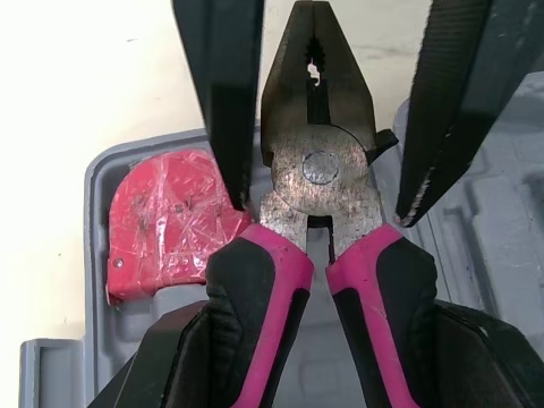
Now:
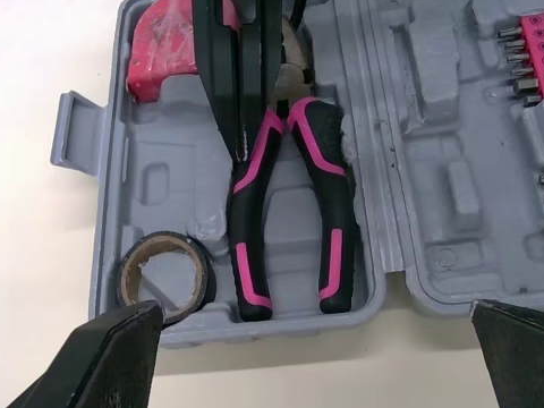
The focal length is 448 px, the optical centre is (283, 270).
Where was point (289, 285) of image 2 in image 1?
out of view
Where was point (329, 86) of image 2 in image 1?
hidden
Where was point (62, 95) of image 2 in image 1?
[23, 346]
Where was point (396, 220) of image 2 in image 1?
out of view
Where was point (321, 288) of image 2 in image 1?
out of view
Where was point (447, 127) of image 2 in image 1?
hidden
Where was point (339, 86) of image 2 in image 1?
hidden
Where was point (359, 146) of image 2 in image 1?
hidden
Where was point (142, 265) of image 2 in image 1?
out of view
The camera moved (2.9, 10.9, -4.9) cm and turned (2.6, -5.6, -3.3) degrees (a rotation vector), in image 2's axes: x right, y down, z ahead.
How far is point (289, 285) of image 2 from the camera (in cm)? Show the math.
Same point in image 1: out of view, so can't triangulate
Depth: about 18.6 cm
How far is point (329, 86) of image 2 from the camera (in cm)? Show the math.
Same point in image 1: hidden, so can't triangulate
Depth: about 20.9 cm
